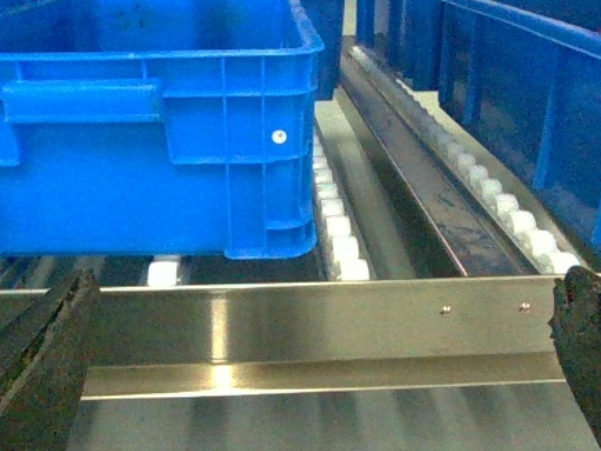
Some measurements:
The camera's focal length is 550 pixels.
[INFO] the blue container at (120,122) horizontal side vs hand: Left.
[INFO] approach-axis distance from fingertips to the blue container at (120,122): 25.2 cm.
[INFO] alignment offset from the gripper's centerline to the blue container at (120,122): 11.1 cm to the left; 8.7 cm down.
